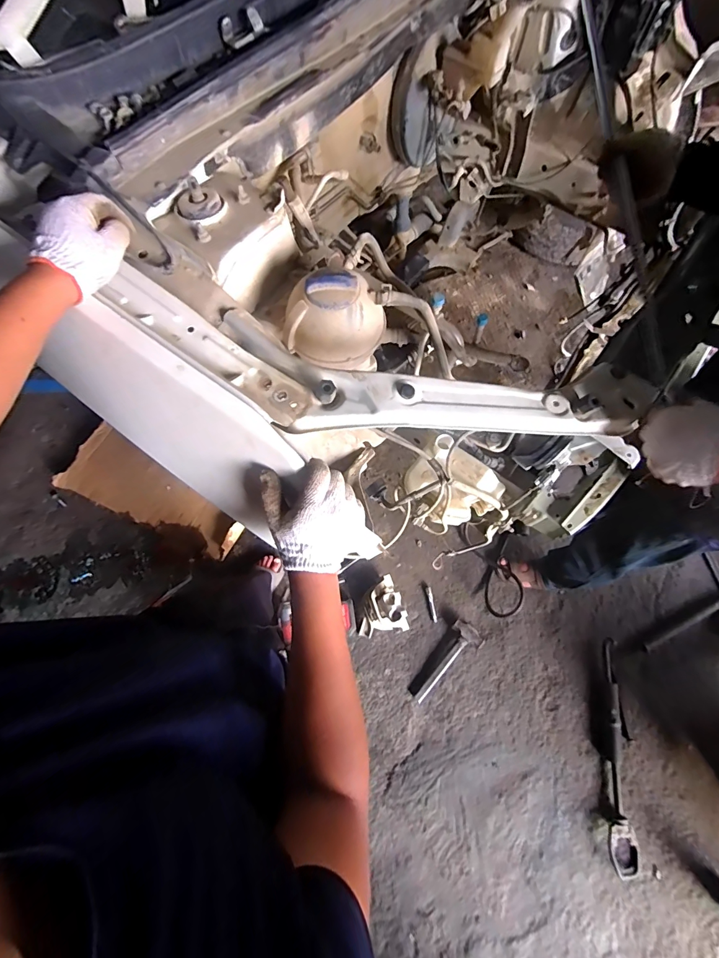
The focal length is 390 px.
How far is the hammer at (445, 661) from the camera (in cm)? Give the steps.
Opposite edges: (411, 694), (476, 629)
True span parallel to the image plane ~ 31.8 cm
Span in pixels = sqrt((476 - 411)**2 + (694 - 629)**2) = 92 px
Distance = focal length * true span / span in pixels = 390 * 31.8 / 92 = 134.8 cm
